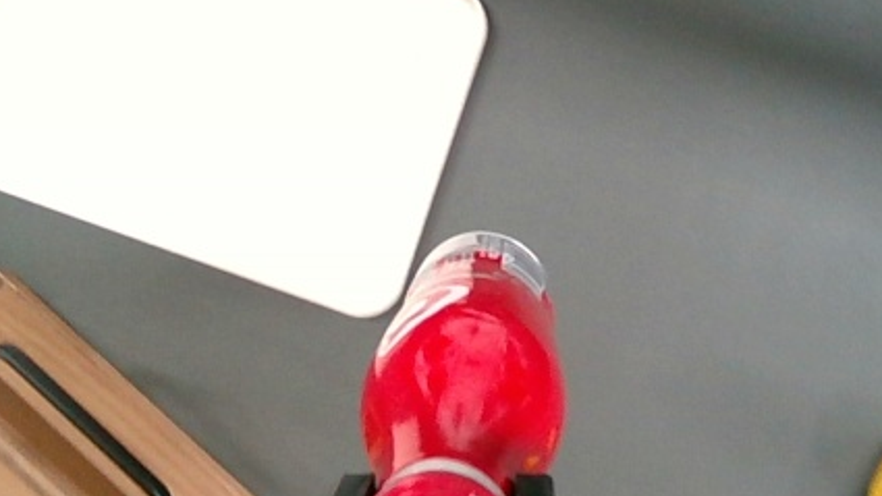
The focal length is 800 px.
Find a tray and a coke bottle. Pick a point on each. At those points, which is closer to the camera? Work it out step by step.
Tray: at (206, 81), depth ≈ 62.4 cm
Coke bottle: at (457, 380), depth ≈ 16.9 cm
Compare the depths: 16.9 < 62.4
Answer: coke bottle
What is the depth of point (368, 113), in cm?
62.1
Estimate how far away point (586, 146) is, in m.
0.62
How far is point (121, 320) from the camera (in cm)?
64.7
